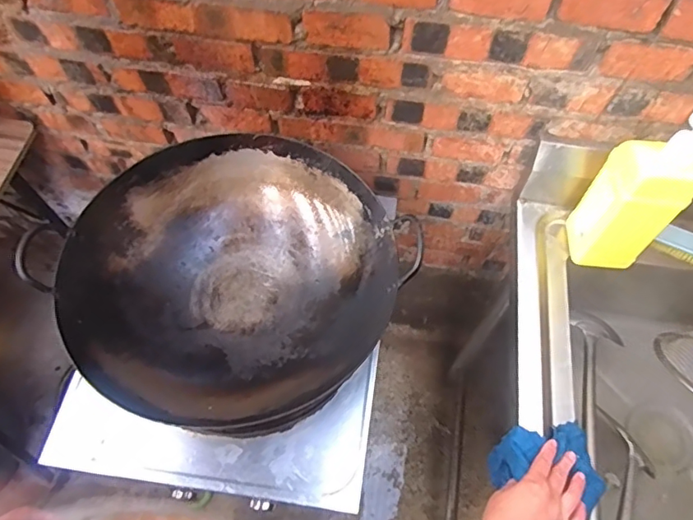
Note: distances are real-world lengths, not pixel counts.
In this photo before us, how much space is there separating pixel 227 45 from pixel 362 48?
0.188m

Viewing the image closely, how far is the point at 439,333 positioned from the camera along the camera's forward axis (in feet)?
4.951

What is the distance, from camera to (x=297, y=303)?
0.787 metres

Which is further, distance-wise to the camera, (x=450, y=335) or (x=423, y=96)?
(x=450, y=335)

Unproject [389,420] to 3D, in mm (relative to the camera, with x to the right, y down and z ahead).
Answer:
(120, 448, 1425)

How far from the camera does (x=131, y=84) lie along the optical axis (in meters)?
0.822

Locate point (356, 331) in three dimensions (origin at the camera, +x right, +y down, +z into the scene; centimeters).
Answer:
(1.3, 9.6, 68.9)

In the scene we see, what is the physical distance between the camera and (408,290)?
1.301 meters

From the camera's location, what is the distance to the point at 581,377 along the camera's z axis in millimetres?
775

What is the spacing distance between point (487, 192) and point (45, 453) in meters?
0.792

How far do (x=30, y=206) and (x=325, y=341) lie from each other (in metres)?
0.951

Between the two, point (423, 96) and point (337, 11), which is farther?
point (423, 96)

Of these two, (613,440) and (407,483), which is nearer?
(613,440)

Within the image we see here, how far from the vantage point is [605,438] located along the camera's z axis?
0.849 m

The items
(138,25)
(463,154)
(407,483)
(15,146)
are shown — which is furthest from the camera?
(407,483)

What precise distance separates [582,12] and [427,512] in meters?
1.200

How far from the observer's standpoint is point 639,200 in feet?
2.075

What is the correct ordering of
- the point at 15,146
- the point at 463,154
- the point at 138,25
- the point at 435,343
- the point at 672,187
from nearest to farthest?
the point at 672,187, the point at 138,25, the point at 463,154, the point at 15,146, the point at 435,343

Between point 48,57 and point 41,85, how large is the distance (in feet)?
0.273

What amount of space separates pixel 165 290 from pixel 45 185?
23.42 inches

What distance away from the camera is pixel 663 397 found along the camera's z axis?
852mm

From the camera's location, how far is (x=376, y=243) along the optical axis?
29.15 inches

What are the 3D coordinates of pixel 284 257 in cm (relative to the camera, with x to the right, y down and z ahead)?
(-10.0, -0.3, 82.6)
